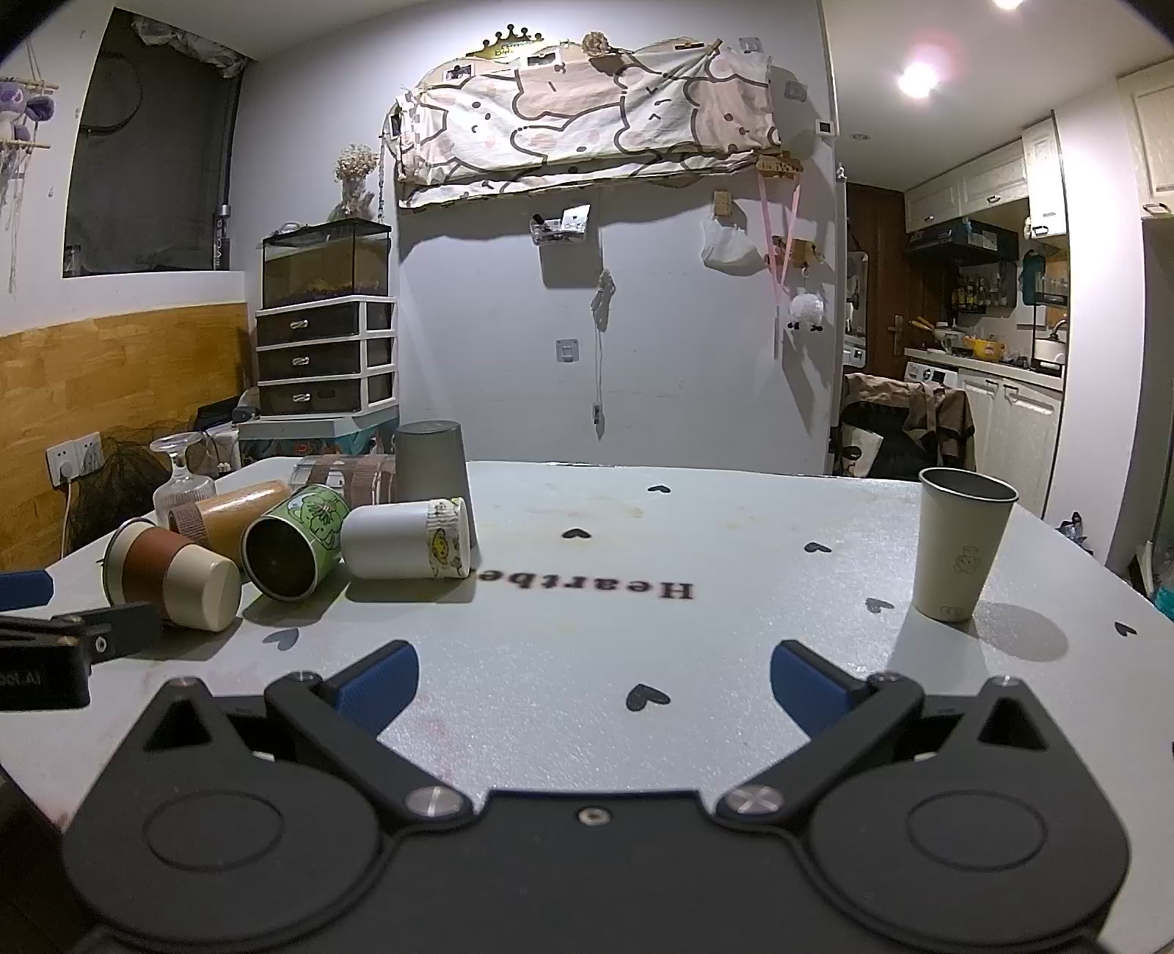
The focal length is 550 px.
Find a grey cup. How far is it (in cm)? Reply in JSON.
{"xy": [431, 462], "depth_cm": 44.5}
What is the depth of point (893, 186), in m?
2.541
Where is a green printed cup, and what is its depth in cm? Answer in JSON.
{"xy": [294, 544], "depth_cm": 38.8}
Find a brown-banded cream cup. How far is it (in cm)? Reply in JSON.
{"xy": [173, 577], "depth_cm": 29.1}
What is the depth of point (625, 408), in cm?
130.0
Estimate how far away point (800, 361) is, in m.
1.197
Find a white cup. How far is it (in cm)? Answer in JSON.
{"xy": [404, 539], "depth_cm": 39.0}
